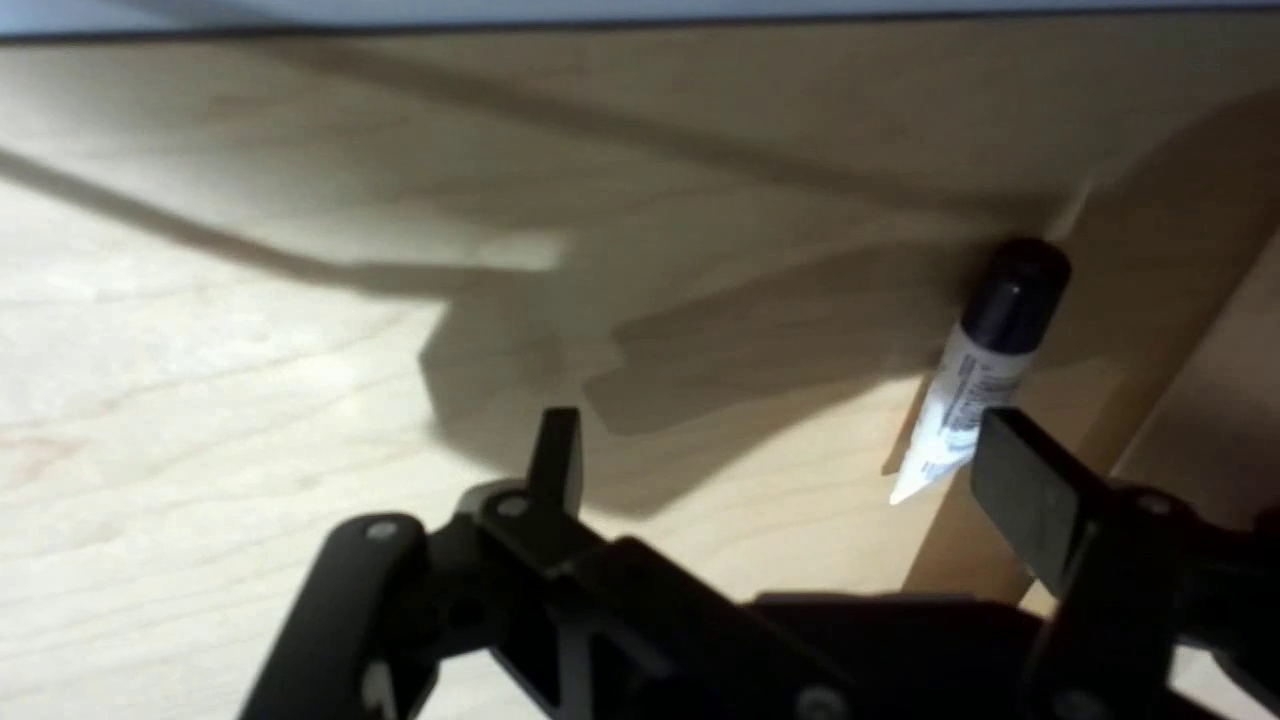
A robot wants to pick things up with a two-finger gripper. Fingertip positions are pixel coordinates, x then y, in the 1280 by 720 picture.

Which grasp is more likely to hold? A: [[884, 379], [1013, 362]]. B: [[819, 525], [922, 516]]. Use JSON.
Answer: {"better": "A", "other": "misses"}

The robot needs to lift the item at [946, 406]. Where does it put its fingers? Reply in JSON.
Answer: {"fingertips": [[859, 350], [1054, 341]]}

